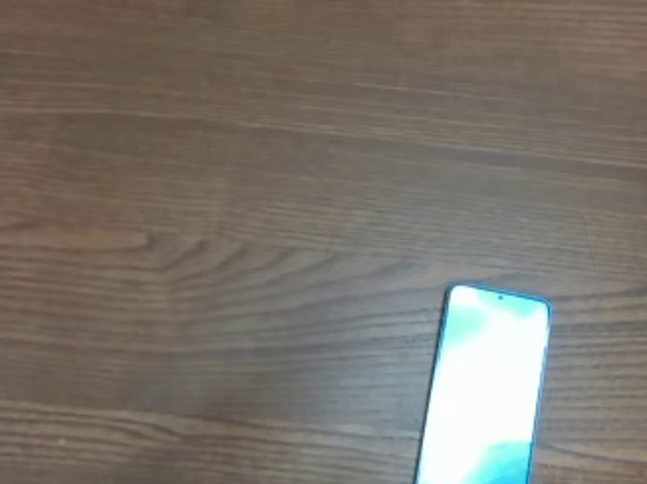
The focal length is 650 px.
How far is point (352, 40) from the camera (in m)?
0.49
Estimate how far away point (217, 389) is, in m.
0.43
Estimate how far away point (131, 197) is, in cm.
45.2
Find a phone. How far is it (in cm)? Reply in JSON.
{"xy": [475, 469], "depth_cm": 43.4}
